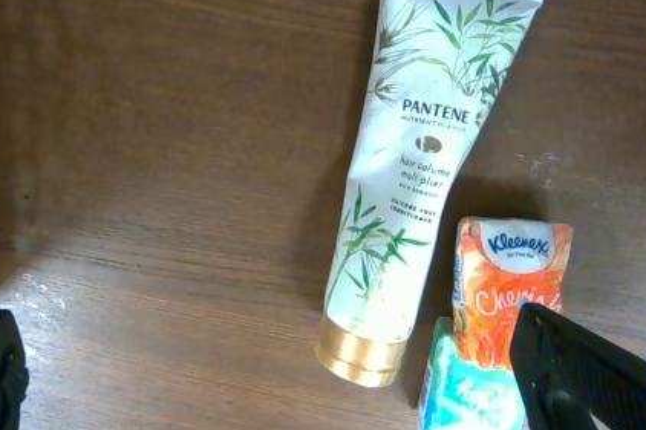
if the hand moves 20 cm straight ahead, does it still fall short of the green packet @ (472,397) No.
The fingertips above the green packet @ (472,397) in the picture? Yes.
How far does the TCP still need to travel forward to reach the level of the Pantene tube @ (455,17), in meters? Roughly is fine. 0.17
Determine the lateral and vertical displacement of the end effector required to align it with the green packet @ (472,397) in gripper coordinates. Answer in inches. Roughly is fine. right by 4, down by 7
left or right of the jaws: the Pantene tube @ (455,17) right
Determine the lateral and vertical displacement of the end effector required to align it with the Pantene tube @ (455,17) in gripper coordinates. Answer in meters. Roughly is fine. right by 0.09, up by 0.03
